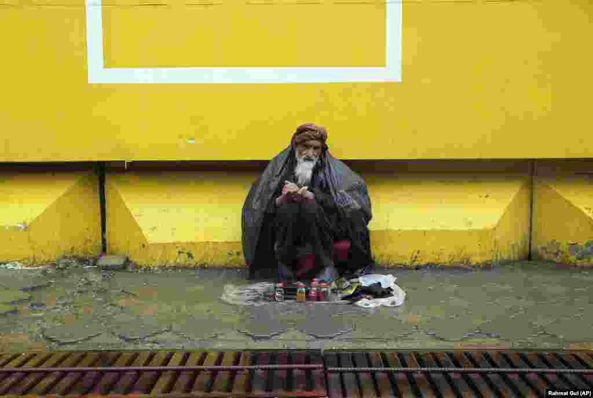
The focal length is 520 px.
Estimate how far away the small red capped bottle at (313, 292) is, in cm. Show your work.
Endpoints: (313, 282), (313, 301)
Real span ≈ 15.0 cm
Span in pixels = 301 − 282 = 19 px
Depth = focal length × real span / span in pixels = 520 × 15.0 / 19 = 410.5 cm
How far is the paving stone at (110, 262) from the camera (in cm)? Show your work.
Endpoints: (96, 261), (127, 262)
Real span ≈ 30.6 cm
Span in pixels = √((127 − 96)² + (262 − 261)²) = 31 px
Depth = focal length × real span / span in pixels = 520 × 30.6 / 31 = 513.3 cm
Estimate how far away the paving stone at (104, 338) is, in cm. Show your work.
Endpoints: (89, 338), (122, 340)
Real span ≈ 22.6 cm
Span in pixels = √((122 − 89)² + (340 − 338)²) = 33 px
Depth = focal length × real span / span in pixels = 520 × 22.6 / 33 = 356.1 cm
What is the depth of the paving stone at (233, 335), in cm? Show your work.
Endpoints: (215, 336), (255, 337)
Real span ≈ 26.9 cm
Span in pixels = √((255 − 215)² + (337 − 336)²) = 40 px
Depth = focal length × real span / span in pixels = 520 × 26.9 / 40 = 349.7 cm
